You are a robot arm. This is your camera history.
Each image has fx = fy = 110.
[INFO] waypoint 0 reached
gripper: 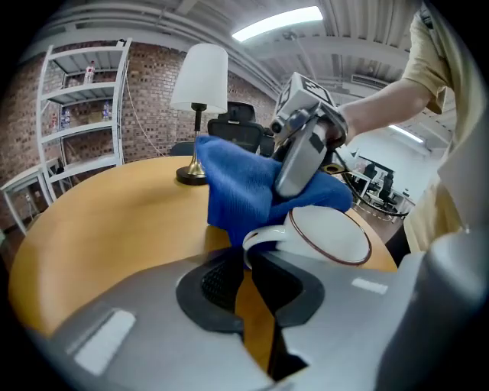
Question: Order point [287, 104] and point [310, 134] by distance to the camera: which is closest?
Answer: Point [310, 134] is closest.

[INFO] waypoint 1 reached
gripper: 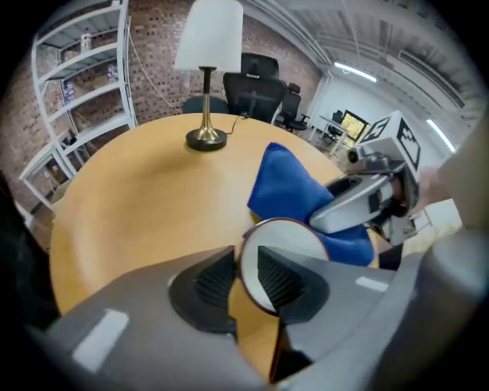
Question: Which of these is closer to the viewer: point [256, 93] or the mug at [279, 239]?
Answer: Going with the mug at [279, 239].

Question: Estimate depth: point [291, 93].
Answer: Point [291, 93] sits about 1788mm away.

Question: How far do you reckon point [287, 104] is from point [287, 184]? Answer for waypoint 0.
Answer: ~115mm

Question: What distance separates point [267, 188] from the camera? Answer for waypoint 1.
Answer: It's roughly 107mm from the lens.

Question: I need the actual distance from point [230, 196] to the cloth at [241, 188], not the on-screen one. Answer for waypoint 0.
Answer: It's about 11mm.

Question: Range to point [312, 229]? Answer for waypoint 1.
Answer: Estimated at 103mm.

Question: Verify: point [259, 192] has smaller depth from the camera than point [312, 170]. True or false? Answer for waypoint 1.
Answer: true

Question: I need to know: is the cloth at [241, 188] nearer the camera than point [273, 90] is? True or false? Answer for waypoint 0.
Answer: true

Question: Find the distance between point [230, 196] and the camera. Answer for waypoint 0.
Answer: It's 89mm away.

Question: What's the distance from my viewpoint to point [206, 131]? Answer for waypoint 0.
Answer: About 2172mm from the camera.

